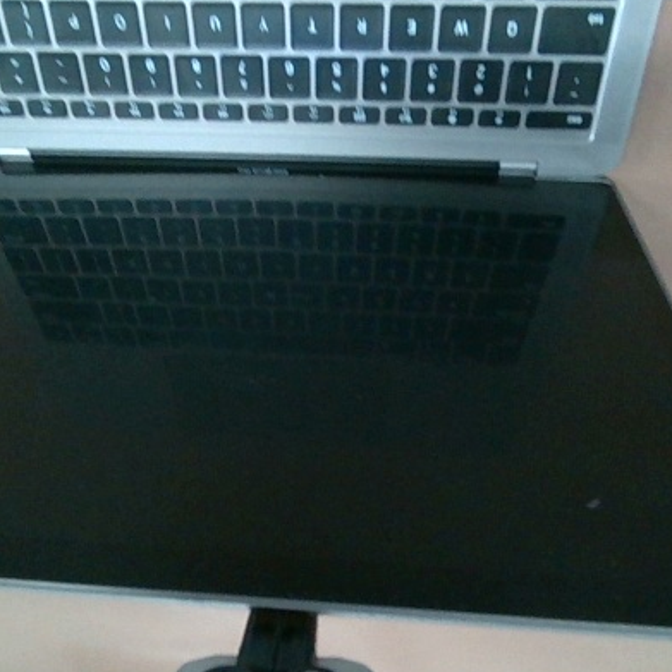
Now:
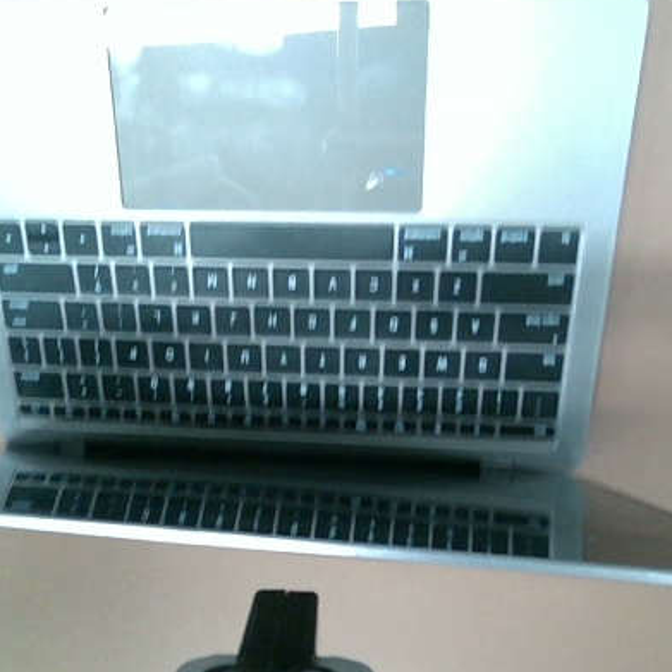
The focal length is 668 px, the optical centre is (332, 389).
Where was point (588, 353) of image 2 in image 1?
[646, 7]
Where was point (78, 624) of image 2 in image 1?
hidden
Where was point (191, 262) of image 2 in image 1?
out of view
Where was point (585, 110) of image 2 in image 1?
out of view
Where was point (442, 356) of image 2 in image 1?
[462, 16]
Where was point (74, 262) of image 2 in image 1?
out of view
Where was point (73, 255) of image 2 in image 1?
out of view
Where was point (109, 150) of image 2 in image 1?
out of view
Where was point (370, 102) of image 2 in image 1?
out of view
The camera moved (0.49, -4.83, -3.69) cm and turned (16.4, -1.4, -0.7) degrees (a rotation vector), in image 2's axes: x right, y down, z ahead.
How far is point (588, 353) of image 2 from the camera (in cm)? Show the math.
In image 1: (646, 7)
Lens distortion: small
Corrected for the turn = (646, 7) rotated by (-16.4, 1.4, 0.7) degrees = (634, 231)
Parallax in y = 231 − 353 = -122 px
Pixels from centre = 231 − 389 = -158 px
Depth = (focal length × move down − pixels from centre × move ahead) / parallax = (668 × (-4.83) − (-158) × (-3.69)) / (-122) = (-3226.44 − 583.02) / (-122) = -3809.46 / (-122) = 31.2 cm
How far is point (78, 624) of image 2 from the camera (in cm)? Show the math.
In image 1: hidden, so can't triangulate
Estimated depth ≈ 39.7 cm
